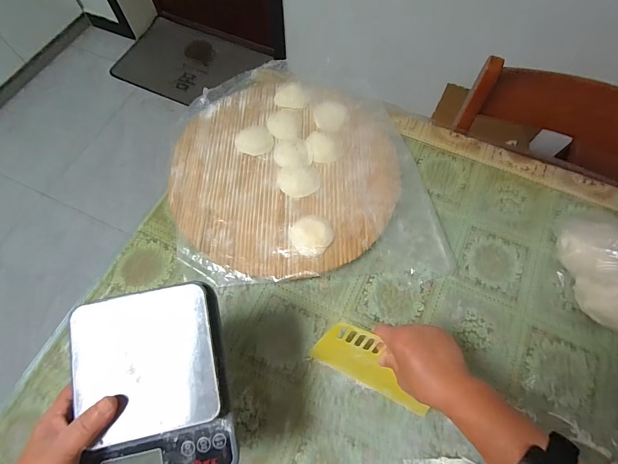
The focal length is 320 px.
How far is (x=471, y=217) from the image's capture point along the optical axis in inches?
22.00

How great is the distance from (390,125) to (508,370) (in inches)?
17.51

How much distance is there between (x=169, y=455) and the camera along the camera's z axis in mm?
294

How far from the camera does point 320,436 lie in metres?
0.431

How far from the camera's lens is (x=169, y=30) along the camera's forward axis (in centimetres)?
165.1

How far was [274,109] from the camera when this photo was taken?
2.064 feet

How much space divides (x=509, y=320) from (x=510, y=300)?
33mm

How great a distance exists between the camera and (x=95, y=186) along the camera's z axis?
59.52 inches

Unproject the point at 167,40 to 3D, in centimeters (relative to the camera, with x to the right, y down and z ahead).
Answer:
(-71.4, -97.3, 165.7)

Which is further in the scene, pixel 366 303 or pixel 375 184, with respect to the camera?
pixel 375 184

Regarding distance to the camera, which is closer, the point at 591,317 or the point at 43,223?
the point at 591,317

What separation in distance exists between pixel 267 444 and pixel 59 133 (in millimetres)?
1733

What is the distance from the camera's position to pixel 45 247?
132.3 cm

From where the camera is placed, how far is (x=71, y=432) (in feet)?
0.885

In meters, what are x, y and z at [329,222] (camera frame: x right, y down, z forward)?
(0.035, -0.015, 0.534)

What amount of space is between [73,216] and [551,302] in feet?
5.340

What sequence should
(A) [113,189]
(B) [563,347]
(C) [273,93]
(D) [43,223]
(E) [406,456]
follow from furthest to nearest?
(A) [113,189] > (D) [43,223] > (C) [273,93] > (B) [563,347] > (E) [406,456]

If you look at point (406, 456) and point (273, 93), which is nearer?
point (406, 456)

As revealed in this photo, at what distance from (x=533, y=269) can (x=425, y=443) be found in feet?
1.048

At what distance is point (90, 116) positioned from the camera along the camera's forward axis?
61.61 inches

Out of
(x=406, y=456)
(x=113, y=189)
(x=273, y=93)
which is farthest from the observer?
(x=113, y=189)

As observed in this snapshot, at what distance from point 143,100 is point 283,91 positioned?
52.34 inches

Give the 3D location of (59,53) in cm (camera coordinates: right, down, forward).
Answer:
(-127.0, -90.8, 167.1)
